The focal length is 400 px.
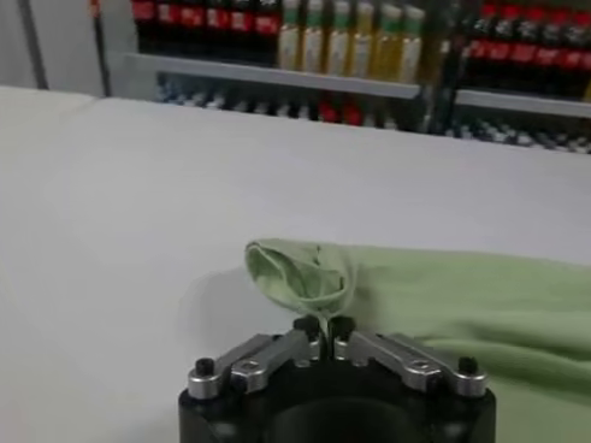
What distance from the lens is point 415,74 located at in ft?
3.926

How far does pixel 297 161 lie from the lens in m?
0.447

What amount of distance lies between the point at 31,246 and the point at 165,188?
0.119 m

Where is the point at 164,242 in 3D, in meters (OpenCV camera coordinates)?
(-0.104, 0.017, 0.315)

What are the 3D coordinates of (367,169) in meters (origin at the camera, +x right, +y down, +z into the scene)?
(0.082, -0.059, 0.447)

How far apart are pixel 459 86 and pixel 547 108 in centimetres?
32.8

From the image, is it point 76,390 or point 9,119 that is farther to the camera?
point 9,119

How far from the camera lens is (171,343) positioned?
24.2 centimetres

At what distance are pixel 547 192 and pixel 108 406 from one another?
0.468m

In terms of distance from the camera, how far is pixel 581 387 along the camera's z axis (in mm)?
232

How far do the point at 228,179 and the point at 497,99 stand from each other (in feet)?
3.575

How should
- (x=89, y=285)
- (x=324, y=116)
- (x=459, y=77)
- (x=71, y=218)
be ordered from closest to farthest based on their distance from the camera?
1. (x=89, y=285)
2. (x=71, y=218)
3. (x=459, y=77)
4. (x=324, y=116)

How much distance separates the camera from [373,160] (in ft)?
1.530

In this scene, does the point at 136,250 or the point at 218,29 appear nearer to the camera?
the point at 136,250

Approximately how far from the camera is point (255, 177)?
41.0cm

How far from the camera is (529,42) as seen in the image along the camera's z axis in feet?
3.790

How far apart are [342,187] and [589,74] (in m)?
1.226

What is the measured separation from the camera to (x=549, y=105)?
1.188 meters

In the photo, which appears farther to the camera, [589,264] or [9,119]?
[9,119]

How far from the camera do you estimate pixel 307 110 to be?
1.368 m

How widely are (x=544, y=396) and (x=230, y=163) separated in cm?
34.3

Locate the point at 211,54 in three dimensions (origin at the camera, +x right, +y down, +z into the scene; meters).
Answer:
(-0.255, -0.505, 1.203)

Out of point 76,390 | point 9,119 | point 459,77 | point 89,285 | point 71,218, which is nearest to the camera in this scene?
point 76,390
